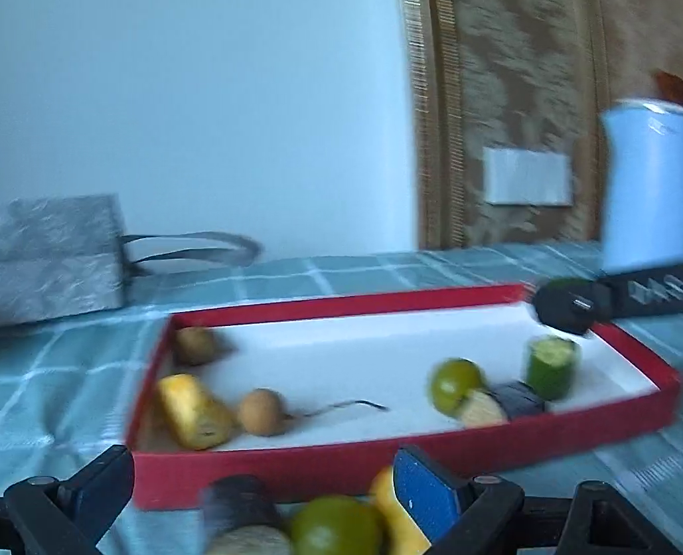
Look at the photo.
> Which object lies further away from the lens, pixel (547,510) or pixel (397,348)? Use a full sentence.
In terms of distance to the camera, between pixel (547,510) and pixel (397,348) the larger belongs to pixel (397,348).
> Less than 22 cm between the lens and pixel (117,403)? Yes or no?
No.
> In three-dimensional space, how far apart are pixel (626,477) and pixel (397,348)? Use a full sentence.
The vector from pixel (626,477) to pixel (397,348) has a length of 19.7 cm.
